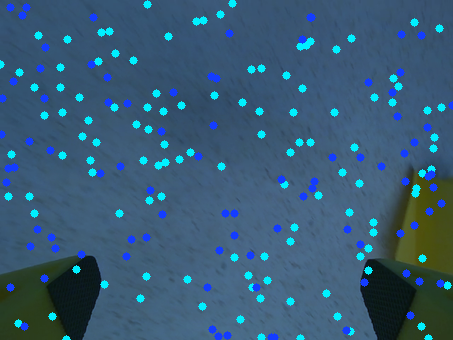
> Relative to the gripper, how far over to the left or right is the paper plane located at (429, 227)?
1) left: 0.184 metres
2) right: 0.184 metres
2) right: 0.184 metres
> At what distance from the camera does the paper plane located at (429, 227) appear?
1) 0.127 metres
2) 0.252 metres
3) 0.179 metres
2) 0.252 metres
